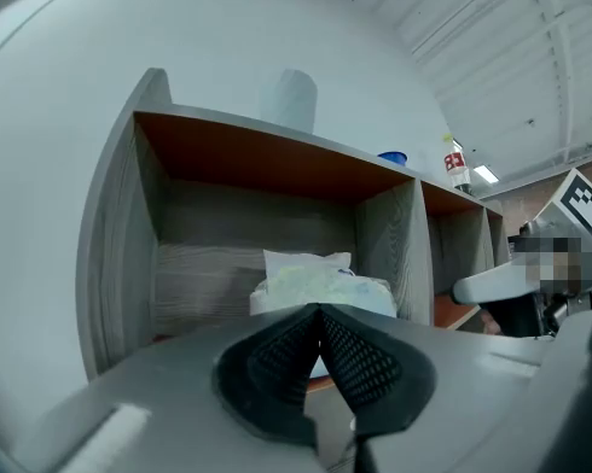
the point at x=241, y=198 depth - 251 mm
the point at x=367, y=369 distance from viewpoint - 67 mm
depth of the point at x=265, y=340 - 70 mm
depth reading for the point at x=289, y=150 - 158 mm
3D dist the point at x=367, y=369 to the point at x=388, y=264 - 200 mm
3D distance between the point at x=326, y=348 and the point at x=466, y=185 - 546 mm
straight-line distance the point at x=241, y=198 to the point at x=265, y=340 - 214 mm
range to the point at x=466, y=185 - 356 mm
